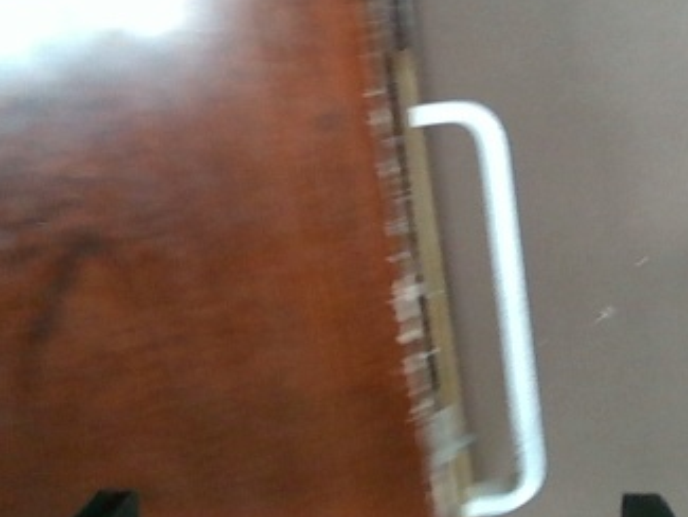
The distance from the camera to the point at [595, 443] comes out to 482 millimeters.
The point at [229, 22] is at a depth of 243 millimeters.
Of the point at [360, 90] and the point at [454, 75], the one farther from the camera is the point at [454, 75].
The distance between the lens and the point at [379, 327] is 261 millimeters.
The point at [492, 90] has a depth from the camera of 440 millimeters.
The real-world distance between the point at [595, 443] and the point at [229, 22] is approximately 351 millimeters.
